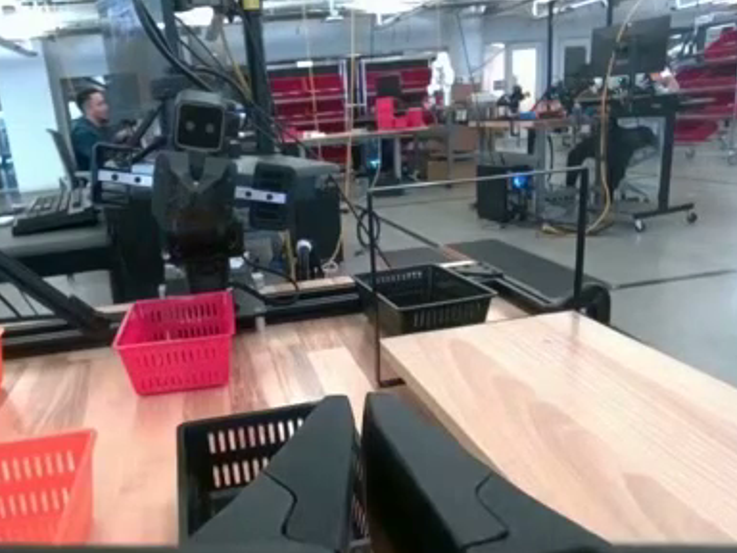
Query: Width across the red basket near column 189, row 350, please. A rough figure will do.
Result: Close to 112 millimeters.
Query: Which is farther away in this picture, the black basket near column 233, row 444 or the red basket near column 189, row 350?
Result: It would be the red basket.
